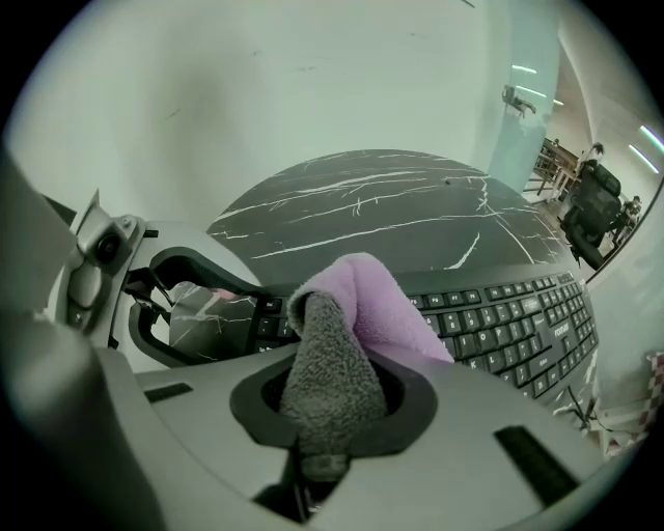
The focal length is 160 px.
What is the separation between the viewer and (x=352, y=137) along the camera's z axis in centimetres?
42.2

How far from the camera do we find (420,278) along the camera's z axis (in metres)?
0.132

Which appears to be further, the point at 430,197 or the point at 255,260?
the point at 430,197

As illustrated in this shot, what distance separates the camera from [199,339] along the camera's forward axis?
0.465 feet

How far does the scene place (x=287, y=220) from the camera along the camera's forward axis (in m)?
0.254

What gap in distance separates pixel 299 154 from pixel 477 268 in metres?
0.522

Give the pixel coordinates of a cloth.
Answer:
(358, 312)

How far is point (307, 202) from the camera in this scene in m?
0.281

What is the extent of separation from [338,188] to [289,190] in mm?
113

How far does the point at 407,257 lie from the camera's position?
0.176 m

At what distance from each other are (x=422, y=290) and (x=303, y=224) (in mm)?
191

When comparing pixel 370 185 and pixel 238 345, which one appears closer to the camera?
pixel 238 345

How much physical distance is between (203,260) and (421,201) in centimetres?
30.8

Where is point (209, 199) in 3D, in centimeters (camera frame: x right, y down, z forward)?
(-42.3, -21.8, 42.4)

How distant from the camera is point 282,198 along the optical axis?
0.308 metres

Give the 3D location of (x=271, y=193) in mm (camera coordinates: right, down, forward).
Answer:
(-149, -167, 336)

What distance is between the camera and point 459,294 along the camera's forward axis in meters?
0.115

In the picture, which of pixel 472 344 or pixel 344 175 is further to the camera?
pixel 344 175
